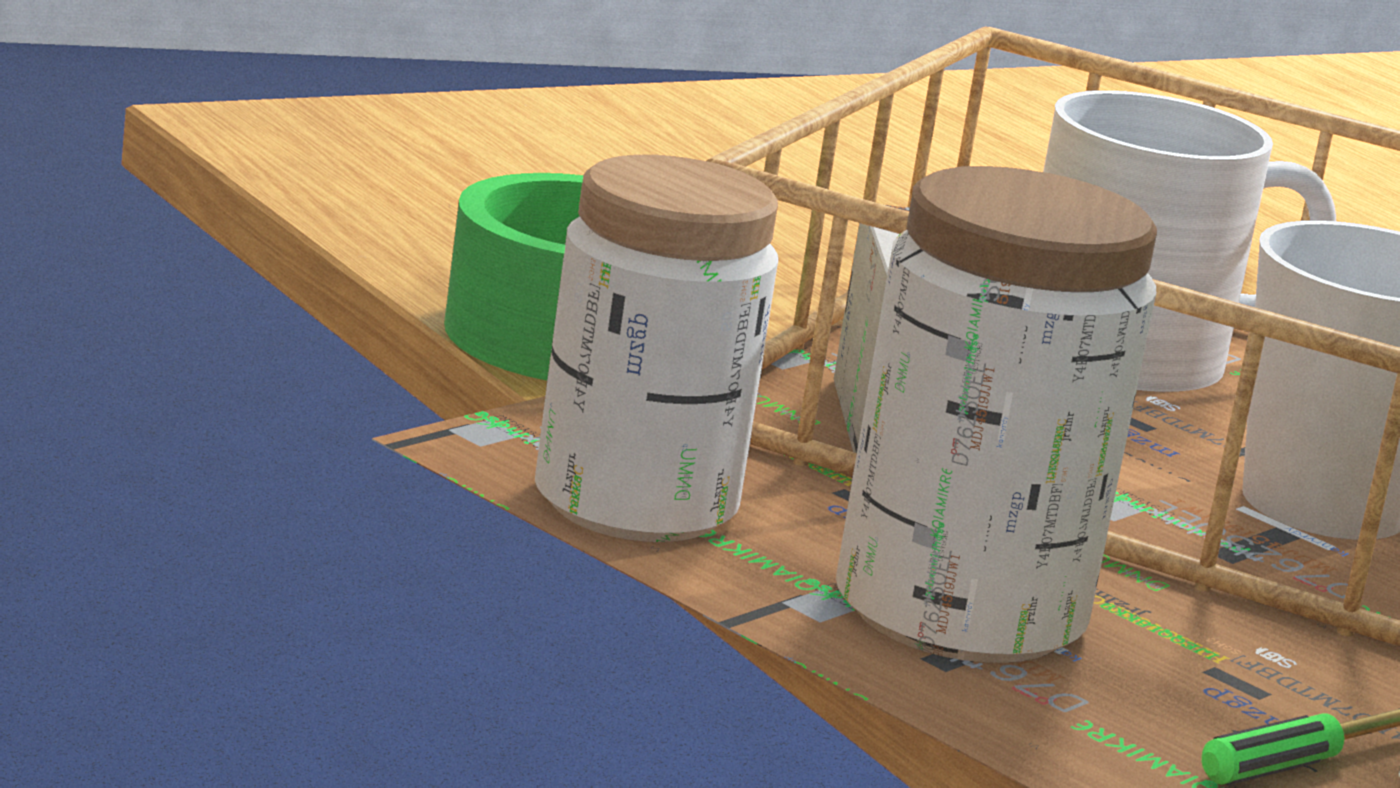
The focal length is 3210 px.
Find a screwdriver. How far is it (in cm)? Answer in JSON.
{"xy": [1285, 745], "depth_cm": 92.0}
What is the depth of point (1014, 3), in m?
4.972
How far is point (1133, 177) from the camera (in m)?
1.186
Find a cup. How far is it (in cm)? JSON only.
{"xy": [1320, 394], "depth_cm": 108.1}
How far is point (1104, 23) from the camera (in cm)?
503.9
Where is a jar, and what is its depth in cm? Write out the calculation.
Location: (657, 347)
Edges: (630, 539), (685, 158)
Span in the image = sqrt((685 - 630)**2 + (539 - 158)**2) = 385 px
Actual span ~ 12.2 cm
Distance from the camera = focal length * actual span / span in the image = 3210 * 12.2 / 385 = 101.7 cm
